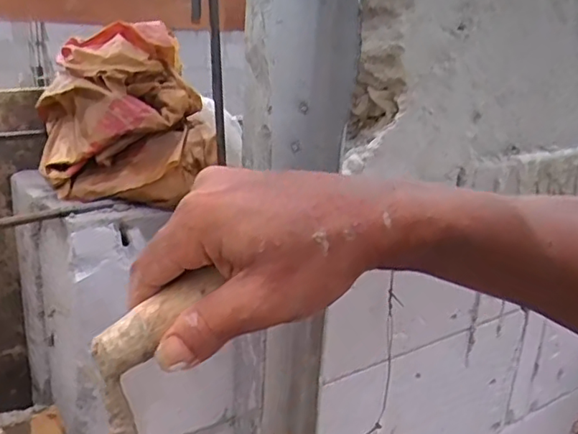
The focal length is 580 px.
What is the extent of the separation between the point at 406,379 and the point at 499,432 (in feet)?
0.938

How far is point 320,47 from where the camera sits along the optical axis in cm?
43.2

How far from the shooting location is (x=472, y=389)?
747mm

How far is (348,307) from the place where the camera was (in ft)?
1.954

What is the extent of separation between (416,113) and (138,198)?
257 millimetres

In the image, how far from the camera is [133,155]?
41.9 cm

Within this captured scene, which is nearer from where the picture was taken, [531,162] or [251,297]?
[251,297]

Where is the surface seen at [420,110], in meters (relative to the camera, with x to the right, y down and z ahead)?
(0.118, -0.096, 0.519)

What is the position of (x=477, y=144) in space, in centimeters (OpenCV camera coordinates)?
(19.5, -7.4, 59.4)

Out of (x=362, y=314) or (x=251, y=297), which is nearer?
(x=251, y=297)

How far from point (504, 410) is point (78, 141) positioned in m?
0.696

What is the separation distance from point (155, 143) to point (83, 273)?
0.341 ft

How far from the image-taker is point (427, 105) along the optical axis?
20.62 inches

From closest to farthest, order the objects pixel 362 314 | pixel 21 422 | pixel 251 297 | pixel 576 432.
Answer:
pixel 251 297, pixel 21 422, pixel 362 314, pixel 576 432

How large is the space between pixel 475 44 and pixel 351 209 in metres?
0.365

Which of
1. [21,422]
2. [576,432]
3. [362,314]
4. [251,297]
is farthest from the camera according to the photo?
[576,432]

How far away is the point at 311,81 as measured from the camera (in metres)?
0.440

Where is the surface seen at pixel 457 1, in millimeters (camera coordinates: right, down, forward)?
(147, -187, 502)

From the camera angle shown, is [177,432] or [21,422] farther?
[177,432]

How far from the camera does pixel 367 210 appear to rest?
0.238m

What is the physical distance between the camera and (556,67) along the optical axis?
2.067 ft

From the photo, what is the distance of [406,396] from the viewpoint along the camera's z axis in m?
0.664

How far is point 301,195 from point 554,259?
0.397 ft
